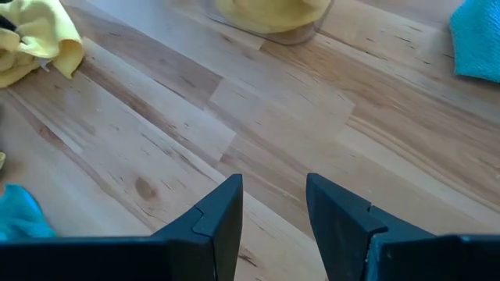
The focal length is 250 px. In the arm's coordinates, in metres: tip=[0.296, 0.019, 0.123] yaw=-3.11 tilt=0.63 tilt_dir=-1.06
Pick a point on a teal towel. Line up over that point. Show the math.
Teal towel: pixel (474, 22)
Where the gripper would land: (313, 188)
Offset right in the picture ≈ 0.133 m
Offset up in the picture ≈ 0.129 m
Picture right, in the arm's axes = (cos(yaw), sin(yaw)) = (cos(-3.11), sin(-3.11)) = (-1.000, -0.032)
Picture up, in the arm's axes = (-sin(yaw), cos(yaw)) = (0.032, -1.000)
Move = offset right × picture right + offset up × picture up = 0.133 × (-1.000, -0.032) + 0.129 × (0.032, -1.000) = (-0.129, -0.133) m
Target = tip + move = (0.296, 0.019) + (-0.129, -0.133) = (0.167, -0.114) m
Distance to move = √((-0.129)² + (-0.133)²) = 0.185 m
Lined up before the move (within 0.02 m)? 0.185 ≥ 0.02, so no
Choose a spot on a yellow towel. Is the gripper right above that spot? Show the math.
Yellow towel: pixel (45, 38)
Where the gripper would land: (313, 188)
Offset right in the picture ≈ -0.355 m
Offset up in the picture ≈ 0.208 m
Picture right, in the arm's axes = (cos(yaw), sin(yaw)) = (cos(-3.11), sin(-3.11)) = (-1.000, -0.032)
Picture up, in the arm's axes = (-sin(yaw), cos(yaw)) = (0.032, -1.000)
Move = offset right × picture right + offset up × picture up = -0.355 × (-1.000, -0.032) + 0.208 × (0.032, -1.000) = (0.362, -0.197) m
Target = tip + move = (0.296, 0.019) + (0.362, -0.197) = (0.658, -0.178) m
Distance to move = √(0.362² + (-0.197)²) = 0.412 m
Lined up (within 0.02 m)? 0.412 ≥ 0.02, so no
